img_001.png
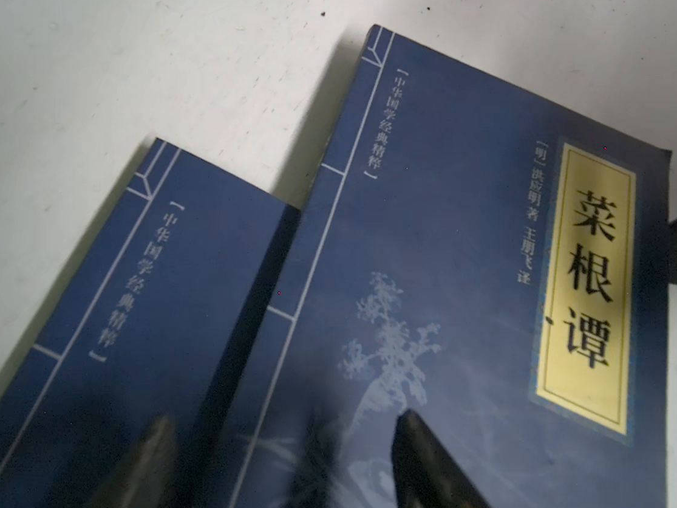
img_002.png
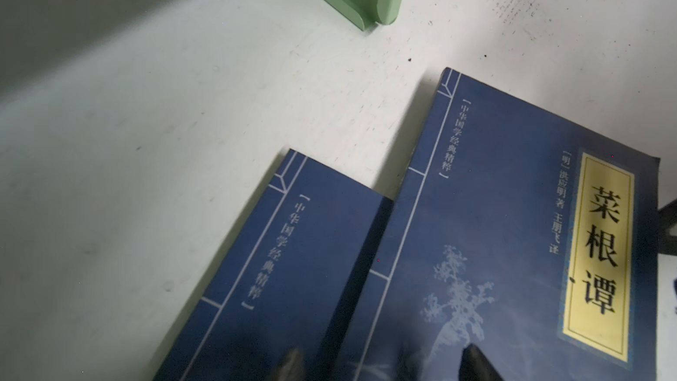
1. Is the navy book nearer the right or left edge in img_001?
right
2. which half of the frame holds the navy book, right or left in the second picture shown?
right
